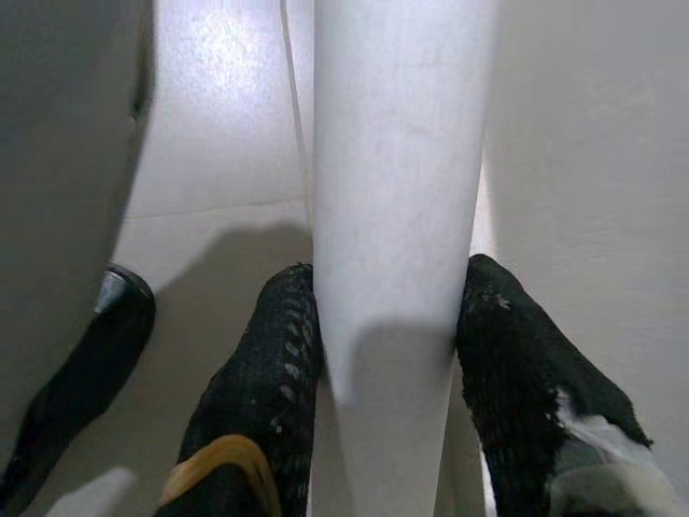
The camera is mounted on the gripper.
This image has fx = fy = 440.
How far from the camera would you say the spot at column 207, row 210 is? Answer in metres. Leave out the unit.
0.518
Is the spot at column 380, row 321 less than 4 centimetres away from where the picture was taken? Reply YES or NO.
NO
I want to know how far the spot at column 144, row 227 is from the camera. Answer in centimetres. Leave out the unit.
51.7
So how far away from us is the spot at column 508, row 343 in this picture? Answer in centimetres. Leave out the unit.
6.9
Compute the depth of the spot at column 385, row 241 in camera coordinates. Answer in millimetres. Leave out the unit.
73
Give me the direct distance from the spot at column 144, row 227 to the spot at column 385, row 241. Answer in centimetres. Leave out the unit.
51.0
